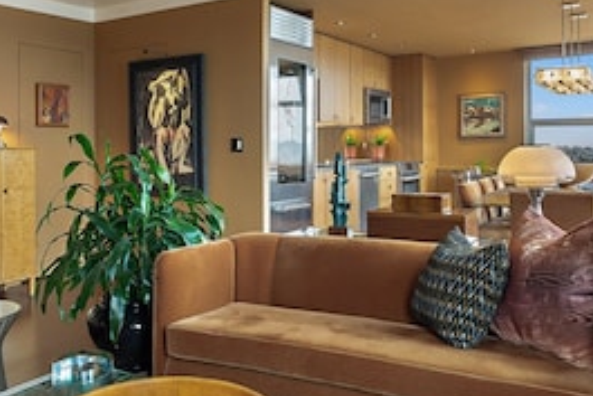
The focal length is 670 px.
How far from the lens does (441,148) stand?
35.5 feet

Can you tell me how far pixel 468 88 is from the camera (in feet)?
34.9

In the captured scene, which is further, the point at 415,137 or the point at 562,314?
the point at 415,137

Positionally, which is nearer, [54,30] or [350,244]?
[350,244]

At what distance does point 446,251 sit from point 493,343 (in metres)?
0.38

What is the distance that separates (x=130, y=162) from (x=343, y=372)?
129 centimetres

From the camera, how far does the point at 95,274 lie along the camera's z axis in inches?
111

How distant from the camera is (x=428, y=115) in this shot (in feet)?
34.1

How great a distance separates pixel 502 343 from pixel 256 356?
2.82 ft

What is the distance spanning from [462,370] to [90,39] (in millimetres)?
5367

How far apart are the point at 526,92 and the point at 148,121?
6.05 metres

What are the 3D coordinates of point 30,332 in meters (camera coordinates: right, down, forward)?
(-1.77, 0.90, 4.17)

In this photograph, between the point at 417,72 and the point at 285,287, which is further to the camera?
the point at 417,72

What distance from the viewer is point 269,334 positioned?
2636 millimetres

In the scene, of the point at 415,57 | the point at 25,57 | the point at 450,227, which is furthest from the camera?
the point at 415,57

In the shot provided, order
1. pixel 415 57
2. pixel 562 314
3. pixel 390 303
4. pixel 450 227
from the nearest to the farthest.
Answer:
1. pixel 562 314
2. pixel 390 303
3. pixel 450 227
4. pixel 415 57

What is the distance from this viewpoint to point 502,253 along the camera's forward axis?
2602mm

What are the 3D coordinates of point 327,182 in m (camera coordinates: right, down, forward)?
(0.28, -0.17, 7.59)

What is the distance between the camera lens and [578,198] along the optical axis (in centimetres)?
492

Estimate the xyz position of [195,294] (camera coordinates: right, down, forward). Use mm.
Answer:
(-451, 424, 2914)

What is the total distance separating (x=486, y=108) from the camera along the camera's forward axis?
10.5m

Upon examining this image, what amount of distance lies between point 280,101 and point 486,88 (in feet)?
17.1

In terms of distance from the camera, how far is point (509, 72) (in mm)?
10401
